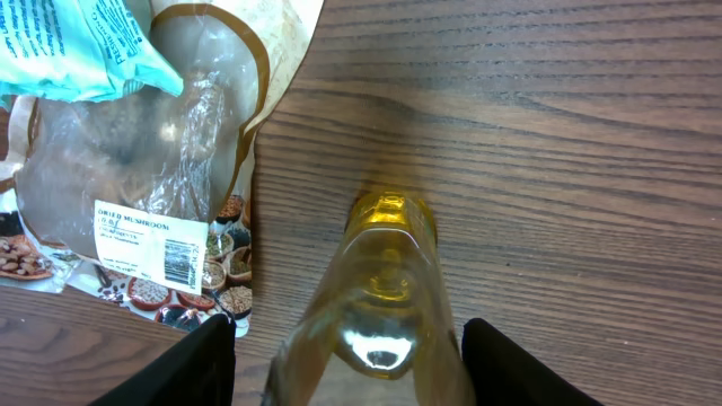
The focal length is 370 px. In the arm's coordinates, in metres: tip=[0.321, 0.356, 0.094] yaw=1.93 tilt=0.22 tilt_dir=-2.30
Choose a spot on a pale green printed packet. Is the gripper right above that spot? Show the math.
Pale green printed packet: at (79, 54)
Where the gripper would land: (378, 225)
Error right in the image ≈ -0.112 m
Error up in the image ≈ 0.078 m
Image right, in the arm's axes = (cos(yaw), sin(yaw)) = (cos(1.93), sin(1.93)) = (-0.352, 0.936)
Image up, in the arm's axes = (-sin(yaw), cos(yaw)) = (-0.936, -0.352)
Move = error right · image right + error up · image up = -0.112 · (-0.352, 0.936) + 0.078 · (-0.936, -0.352) = (-0.034, -0.132) m
New position = tip + move = (0.321, 0.356) + (-0.034, -0.132) = (0.287, 0.224) m
Distance to move = √((-0.034)² + (-0.132)²) = 0.136 m
Lined up (within 0.02 m)? 0.136 ≥ 0.02, so no
